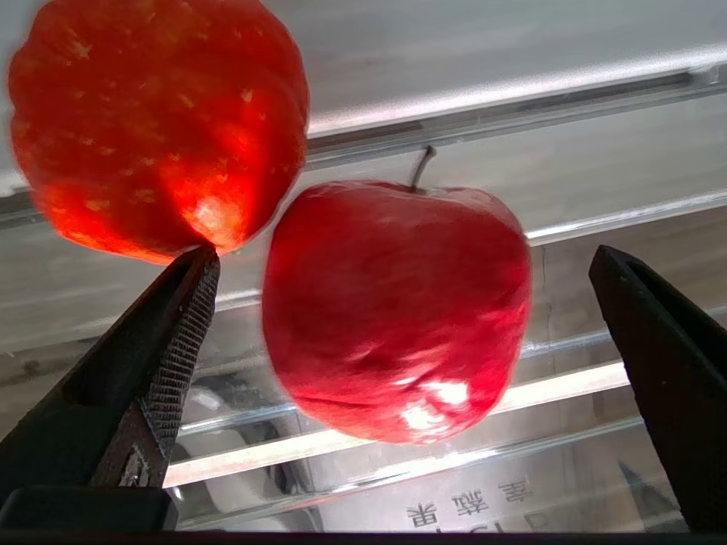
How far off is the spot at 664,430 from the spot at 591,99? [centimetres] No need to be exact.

17

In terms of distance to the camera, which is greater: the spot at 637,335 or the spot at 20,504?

spot at 637,335

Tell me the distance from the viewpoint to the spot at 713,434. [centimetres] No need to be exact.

8

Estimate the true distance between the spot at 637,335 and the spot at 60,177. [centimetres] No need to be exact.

14

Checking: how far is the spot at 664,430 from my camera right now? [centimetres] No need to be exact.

9

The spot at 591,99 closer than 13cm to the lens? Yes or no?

no

